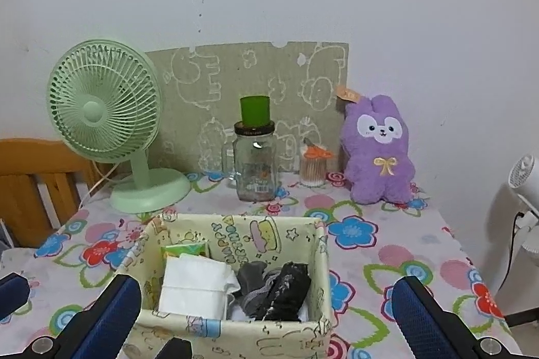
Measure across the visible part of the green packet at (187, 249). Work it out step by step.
Physical span ≈ 5.3 cm
Endpoints: (161, 249), (208, 249)
Apparent span = 208 − 161 = 47 px
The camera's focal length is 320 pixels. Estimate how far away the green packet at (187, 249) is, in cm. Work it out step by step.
Depth = focal length × physical span ÷ apparent span = 320 × 5.3 ÷ 47 = 36.1 cm
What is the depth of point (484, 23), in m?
0.506
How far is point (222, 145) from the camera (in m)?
0.688
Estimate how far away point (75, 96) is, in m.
0.416
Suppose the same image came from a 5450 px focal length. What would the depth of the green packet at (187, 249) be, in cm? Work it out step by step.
Depth = focal length × physical span ÷ apparent span = 5450 × 5.3 ÷ 47 = 614.6 cm
